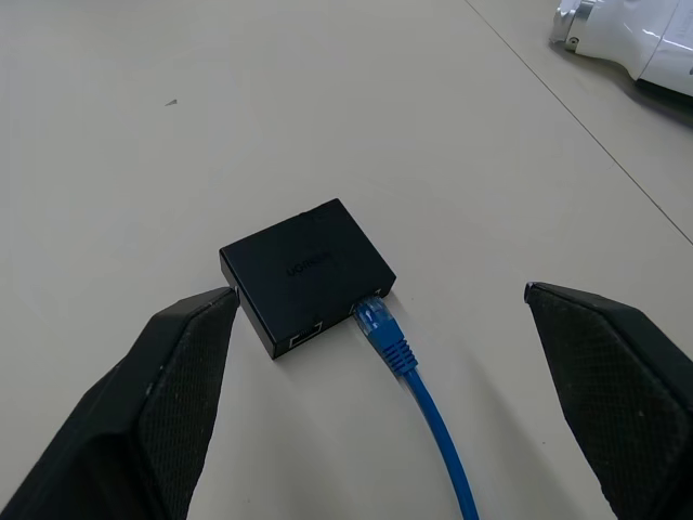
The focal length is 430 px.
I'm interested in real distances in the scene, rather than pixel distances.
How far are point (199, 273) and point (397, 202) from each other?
9.8 cm

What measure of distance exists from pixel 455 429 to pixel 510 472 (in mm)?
23

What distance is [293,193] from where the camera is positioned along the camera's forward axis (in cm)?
20.2

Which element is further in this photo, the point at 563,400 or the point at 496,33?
the point at 496,33

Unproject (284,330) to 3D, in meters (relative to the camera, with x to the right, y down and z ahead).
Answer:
(-0.020, 0.025, 0.149)

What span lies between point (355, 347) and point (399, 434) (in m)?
0.04

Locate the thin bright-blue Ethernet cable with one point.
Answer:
[417,379]

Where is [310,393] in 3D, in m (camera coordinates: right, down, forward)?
(-0.011, 0.049, 0.156)

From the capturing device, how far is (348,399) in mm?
157

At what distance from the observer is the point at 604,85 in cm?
28.9

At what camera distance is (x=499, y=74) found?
0.909 ft

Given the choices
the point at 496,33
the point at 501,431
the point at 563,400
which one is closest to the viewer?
the point at 563,400

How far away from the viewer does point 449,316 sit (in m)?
0.18

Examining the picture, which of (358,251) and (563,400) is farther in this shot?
(358,251)

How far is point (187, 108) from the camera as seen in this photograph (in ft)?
0.71

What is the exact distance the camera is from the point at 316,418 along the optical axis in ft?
0.50

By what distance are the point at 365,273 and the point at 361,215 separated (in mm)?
43

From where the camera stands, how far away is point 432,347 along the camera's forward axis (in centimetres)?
17.2
